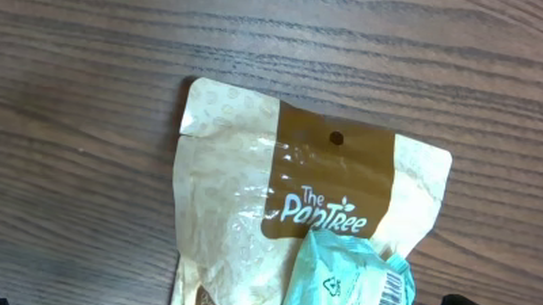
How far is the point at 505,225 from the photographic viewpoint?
27.9cm

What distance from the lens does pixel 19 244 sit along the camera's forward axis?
0.21 metres

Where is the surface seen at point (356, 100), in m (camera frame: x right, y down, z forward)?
(0.044, -0.027, 0.239)

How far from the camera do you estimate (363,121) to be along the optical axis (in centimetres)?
24.3

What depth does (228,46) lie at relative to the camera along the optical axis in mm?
217

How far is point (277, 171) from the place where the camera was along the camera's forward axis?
0.20 m

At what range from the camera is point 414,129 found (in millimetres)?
251

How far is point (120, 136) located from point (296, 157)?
0.09m

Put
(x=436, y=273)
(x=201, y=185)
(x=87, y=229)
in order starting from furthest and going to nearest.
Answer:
(x=436, y=273) → (x=87, y=229) → (x=201, y=185)

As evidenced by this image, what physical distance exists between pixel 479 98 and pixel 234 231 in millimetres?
159

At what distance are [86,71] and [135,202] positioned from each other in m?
0.07

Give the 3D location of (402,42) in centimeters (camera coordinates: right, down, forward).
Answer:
(6.7, -5.7, 23.9)

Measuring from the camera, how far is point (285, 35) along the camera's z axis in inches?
8.78

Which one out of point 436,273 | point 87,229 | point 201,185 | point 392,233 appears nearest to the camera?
point 201,185

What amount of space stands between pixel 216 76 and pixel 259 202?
0.07 m

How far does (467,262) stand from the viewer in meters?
0.28

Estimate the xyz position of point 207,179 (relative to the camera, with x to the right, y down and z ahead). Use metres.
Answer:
(-0.029, 0.012, 0.194)

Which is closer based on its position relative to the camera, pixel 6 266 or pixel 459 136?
pixel 6 266

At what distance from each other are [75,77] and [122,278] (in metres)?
0.11

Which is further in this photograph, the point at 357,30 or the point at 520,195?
the point at 520,195

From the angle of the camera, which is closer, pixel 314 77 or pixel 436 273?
pixel 314 77

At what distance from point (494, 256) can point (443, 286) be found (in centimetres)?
3.6

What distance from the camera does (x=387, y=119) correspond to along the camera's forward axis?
0.25 meters
